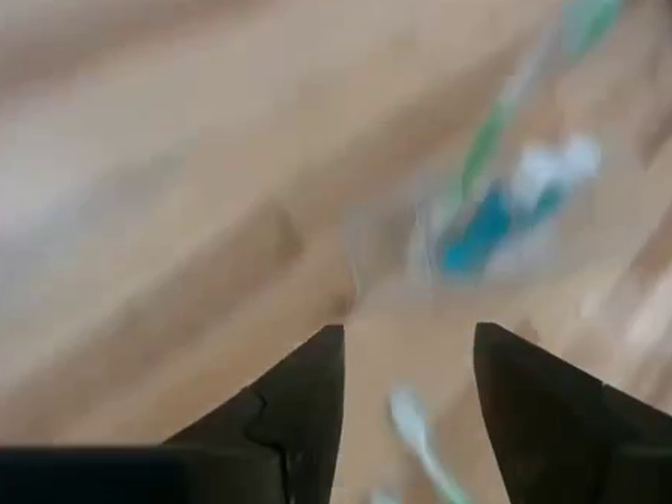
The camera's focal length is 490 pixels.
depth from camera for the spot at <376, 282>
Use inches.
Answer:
Roughly 11.6 inches
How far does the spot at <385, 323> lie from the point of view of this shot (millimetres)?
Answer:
Roughly 294 millimetres
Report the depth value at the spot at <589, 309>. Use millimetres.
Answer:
Roughly 382 millimetres
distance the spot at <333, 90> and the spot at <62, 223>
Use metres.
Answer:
Roughly 0.165 metres
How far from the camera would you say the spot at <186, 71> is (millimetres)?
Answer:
Roughly 261 millimetres
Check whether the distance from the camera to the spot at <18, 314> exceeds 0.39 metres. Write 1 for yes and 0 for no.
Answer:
0
